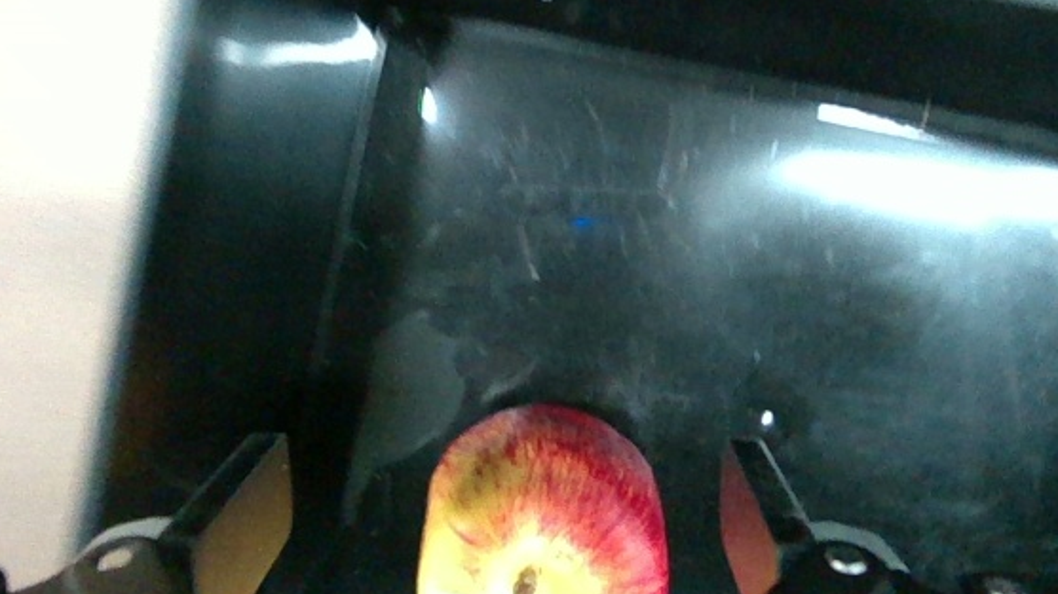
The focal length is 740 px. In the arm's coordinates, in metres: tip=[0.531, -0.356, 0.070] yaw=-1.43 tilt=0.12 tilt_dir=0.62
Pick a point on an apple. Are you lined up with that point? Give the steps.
Apple: pixel (542, 538)
Where the gripper would land: (517, 451)
Offset right in the picture ~ 0.007 m
Offset up in the picture ~ -0.017 m
Picture right, in the arm's axes = (cos(yaw), sin(yaw)) = (cos(-1.43), sin(-1.43)) = (0.140, -0.990)
Picture up, in the arm's axes = (-sin(yaw), cos(yaw)) = (0.990, 0.140)
Move = offset right * picture right + offset up * picture up = 0.007 * (0.140, -0.990) + (-0.017) * (0.990, 0.140) = (-0.016, -0.009) m
New position = tip + move = (0.531, -0.356) + (-0.016, -0.009) = (0.515, -0.365) m
Distance to move = sqrt((-0.016)**2 + (-0.009)**2) = 0.018 m
Lined up (within 0.02 m)? 0.018 < 0.02, so yes
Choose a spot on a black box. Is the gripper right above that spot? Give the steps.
Black box: pixel (274, 234)
Where the gripper would land: (517, 451)
Offset right in the picture ~ -0.068 m
Offset up in the picture ~ 0.056 m
Picture right, in the arm's axes = (cos(yaw), sin(yaw)) = (cos(-1.43), sin(-1.43)) = (0.140, -0.990)
Picture up, in the arm's axes = (-sin(yaw), cos(yaw)) = (0.990, 0.140)
Move = offset right * picture right + offset up * picture up = -0.068 * (0.140, -0.990) + 0.056 * (0.990, 0.140) = (0.046, 0.075) m
New position = tip + move = (0.531, -0.356) + (0.046, 0.075) = (0.577, -0.281) m
Distance to move = sqrt(0.046**2 + 0.075**2) = 0.088 m
Lined up (within 0.02 m)? 0.088 >= 0.02, so no
